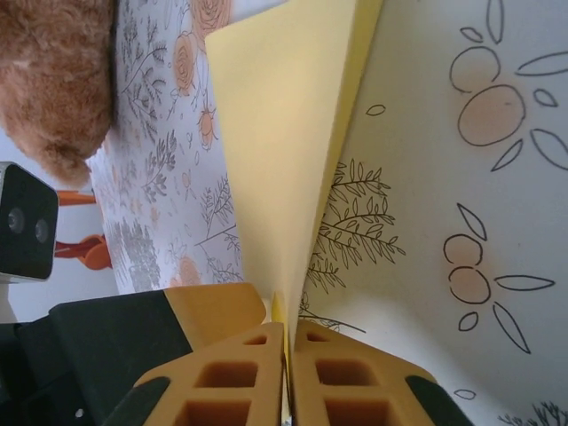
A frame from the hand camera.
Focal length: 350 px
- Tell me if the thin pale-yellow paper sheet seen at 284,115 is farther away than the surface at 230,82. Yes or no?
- No
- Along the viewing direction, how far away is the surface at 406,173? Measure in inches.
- 3.4 inches from the camera.
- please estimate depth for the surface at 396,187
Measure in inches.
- It's roughly 3.5 inches from the lens.
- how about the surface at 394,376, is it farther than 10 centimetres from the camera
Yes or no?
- No
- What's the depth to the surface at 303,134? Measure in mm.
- Close to 115 millimetres.
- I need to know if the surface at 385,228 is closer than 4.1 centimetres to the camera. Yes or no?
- No
